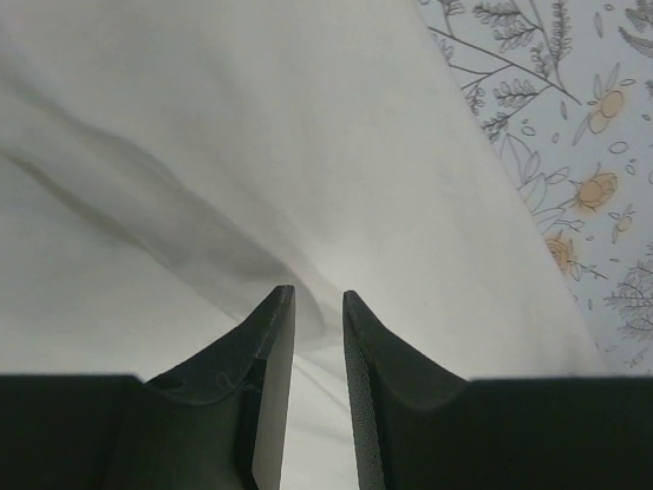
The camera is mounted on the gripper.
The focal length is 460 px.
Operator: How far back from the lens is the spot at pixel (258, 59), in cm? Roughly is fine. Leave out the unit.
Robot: 14
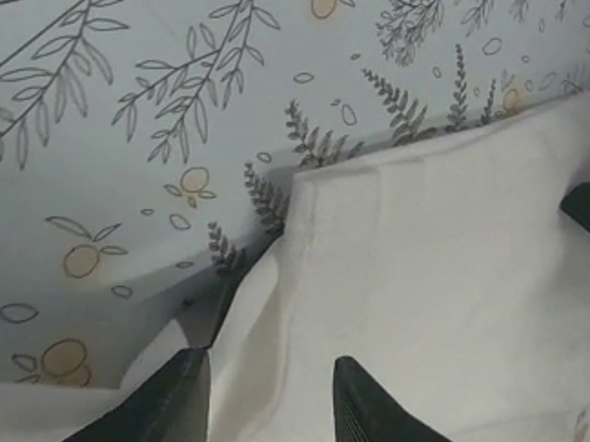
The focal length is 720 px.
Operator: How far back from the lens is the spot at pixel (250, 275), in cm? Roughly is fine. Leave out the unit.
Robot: 18
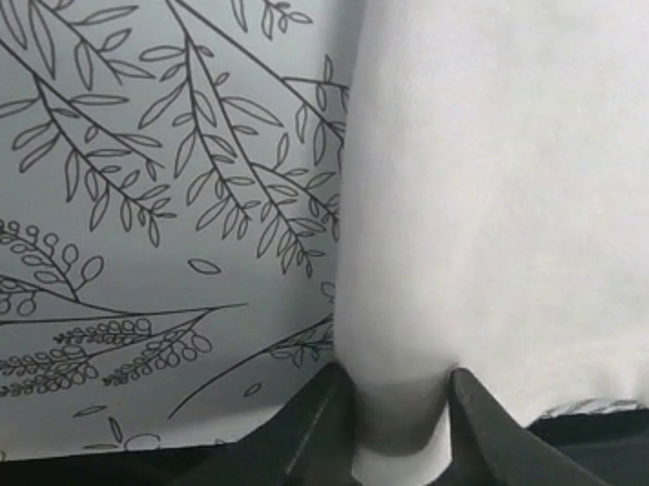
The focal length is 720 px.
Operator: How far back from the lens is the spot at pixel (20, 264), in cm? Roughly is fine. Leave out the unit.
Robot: 11
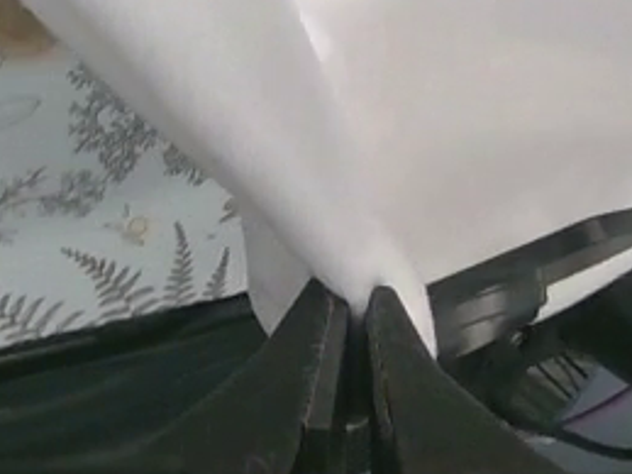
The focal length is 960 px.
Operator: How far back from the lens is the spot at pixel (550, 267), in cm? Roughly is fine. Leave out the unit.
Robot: 22
